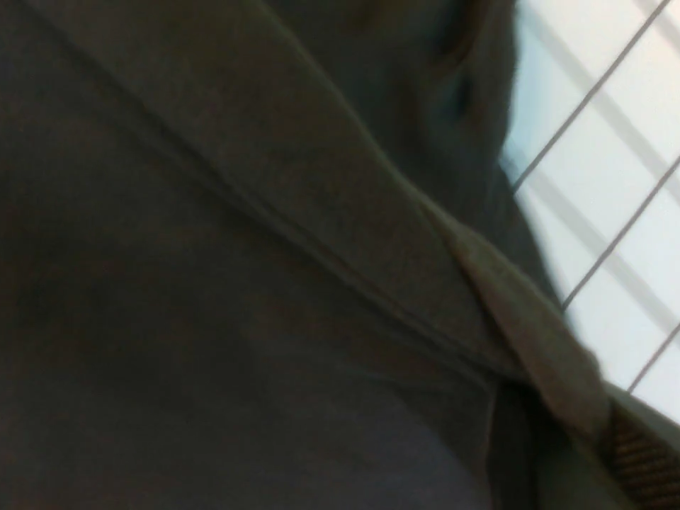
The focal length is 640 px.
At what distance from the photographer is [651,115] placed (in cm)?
26.2

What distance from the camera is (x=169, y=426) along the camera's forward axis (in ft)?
0.710

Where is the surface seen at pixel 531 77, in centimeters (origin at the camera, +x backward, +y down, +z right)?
(-24.8, -6.7, 7.2)

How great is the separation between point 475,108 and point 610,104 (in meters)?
0.058

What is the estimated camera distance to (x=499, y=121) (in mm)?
245

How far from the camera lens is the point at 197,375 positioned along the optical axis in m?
0.218

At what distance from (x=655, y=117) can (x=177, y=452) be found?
22.3 centimetres

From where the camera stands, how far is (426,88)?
0.778 ft

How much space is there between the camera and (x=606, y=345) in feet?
0.866

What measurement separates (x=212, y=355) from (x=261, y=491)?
51 mm

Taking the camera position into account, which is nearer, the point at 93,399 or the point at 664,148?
the point at 93,399

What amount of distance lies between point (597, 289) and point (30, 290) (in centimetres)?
21.1

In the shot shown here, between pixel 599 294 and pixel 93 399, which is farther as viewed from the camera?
pixel 599 294

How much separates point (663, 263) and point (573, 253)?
4.2 centimetres

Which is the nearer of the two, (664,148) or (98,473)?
(98,473)

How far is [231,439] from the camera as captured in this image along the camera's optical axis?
220 mm

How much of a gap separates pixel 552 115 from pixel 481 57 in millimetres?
37

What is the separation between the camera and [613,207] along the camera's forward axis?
261 millimetres

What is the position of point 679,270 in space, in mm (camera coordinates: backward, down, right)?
(-271, 6, 140)

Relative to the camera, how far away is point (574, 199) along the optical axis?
0.840 ft

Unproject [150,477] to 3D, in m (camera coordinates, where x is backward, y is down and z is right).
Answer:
(-0.216, 0.075, -0.064)
